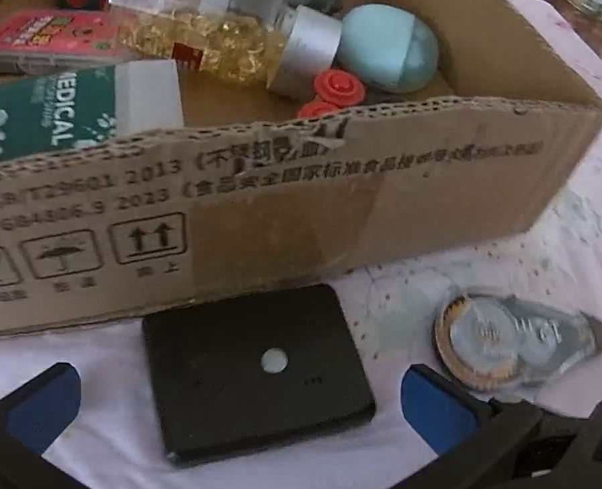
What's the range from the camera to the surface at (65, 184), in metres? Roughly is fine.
Approximately 0.10m.
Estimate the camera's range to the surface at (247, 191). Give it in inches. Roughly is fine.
Approximately 5in.
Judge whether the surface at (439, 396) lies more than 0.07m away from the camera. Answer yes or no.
Yes.
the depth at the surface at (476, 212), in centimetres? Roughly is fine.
Approximately 17cm.
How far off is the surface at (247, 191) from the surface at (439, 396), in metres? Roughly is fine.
Approximately 0.07m.
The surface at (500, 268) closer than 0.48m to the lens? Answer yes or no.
Yes.
